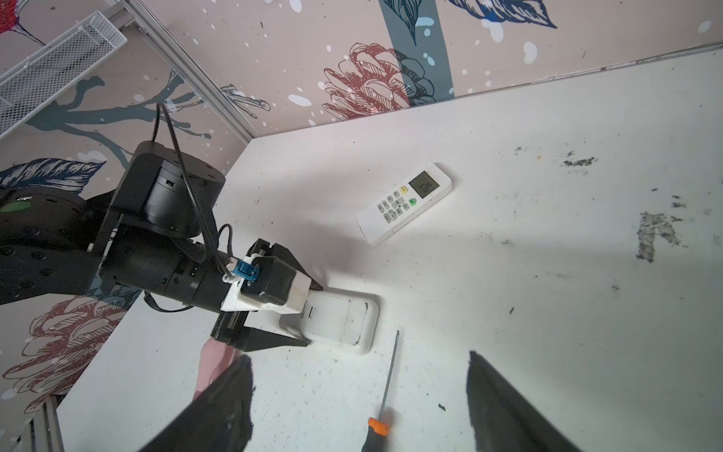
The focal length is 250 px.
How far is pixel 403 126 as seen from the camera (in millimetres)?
449

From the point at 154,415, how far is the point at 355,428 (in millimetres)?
331

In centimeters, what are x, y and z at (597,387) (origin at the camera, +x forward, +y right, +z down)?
(18.0, 16.9, 11.0)

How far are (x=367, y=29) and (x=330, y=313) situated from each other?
43.6cm

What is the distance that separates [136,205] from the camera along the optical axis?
20.6 cm

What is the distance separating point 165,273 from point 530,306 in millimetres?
329

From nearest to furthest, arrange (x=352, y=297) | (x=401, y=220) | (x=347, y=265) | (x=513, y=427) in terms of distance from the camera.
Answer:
1. (x=513, y=427)
2. (x=352, y=297)
3. (x=401, y=220)
4. (x=347, y=265)

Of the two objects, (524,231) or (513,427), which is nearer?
(513,427)

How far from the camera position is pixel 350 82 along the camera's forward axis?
52.9 centimetres

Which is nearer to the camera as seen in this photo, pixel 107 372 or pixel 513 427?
pixel 513 427

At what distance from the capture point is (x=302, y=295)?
0.747 ft

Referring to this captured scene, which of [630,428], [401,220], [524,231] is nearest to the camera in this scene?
[630,428]

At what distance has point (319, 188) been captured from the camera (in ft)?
1.541

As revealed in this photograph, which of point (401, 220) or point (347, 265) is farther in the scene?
point (347, 265)

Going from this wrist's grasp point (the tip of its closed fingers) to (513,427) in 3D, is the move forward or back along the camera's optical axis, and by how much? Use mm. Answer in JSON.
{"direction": "back", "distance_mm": 28}

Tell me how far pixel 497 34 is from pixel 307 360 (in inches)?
19.19

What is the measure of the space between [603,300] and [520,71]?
333mm

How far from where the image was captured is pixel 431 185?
1.082ft

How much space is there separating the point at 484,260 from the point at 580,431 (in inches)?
5.27

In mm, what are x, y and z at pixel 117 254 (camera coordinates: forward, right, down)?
(217, -209, 26)

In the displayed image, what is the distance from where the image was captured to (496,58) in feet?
1.274

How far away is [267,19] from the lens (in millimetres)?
496

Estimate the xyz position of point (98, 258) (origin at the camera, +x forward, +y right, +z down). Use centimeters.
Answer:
(19.8, -20.5, 2.7)

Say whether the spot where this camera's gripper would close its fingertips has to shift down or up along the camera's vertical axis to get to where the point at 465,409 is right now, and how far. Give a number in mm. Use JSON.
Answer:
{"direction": "down", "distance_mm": 93}

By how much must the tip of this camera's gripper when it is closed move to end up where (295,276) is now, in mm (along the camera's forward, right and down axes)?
(127, -56, -6)

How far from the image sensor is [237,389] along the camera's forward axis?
8.2 cm

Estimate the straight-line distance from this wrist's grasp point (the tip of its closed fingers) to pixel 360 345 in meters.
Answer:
0.188
